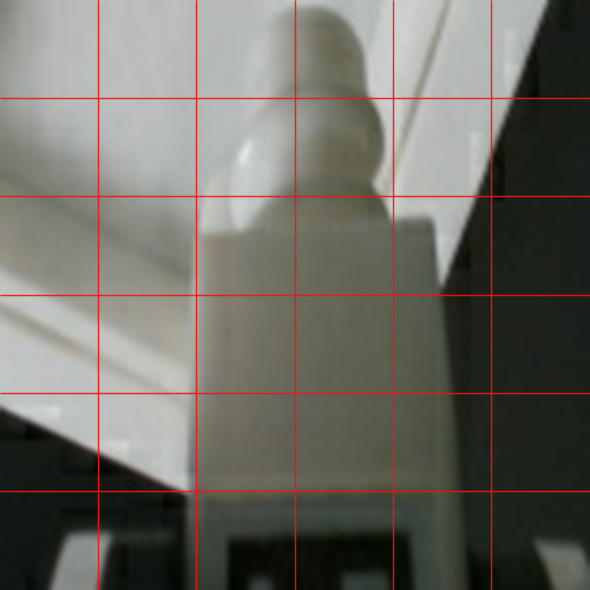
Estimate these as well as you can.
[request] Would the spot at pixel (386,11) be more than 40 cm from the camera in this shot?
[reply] No
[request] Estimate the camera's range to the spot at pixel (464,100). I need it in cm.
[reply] 16.9
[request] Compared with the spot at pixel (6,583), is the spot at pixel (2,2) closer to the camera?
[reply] Yes
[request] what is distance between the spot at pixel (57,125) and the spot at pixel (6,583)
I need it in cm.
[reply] 12.8
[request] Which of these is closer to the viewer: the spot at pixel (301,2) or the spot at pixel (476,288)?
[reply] spot at pixel (301,2)
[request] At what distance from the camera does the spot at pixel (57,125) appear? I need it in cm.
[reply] 19.9
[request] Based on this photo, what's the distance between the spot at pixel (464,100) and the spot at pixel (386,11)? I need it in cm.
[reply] 2.8
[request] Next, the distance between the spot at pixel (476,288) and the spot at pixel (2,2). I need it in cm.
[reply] 15.3
